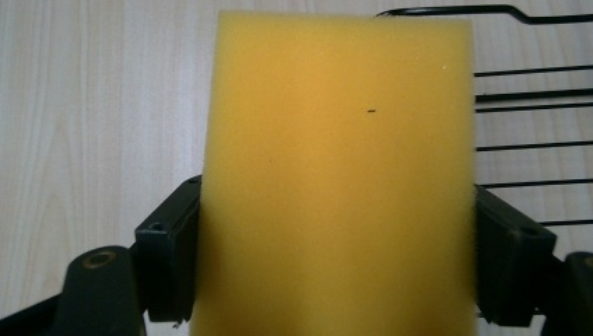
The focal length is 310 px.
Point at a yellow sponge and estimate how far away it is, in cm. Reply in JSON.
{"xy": [336, 241], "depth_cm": 7.3}
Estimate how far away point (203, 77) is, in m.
0.184
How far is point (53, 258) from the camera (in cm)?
16.9
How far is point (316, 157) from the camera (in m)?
0.074
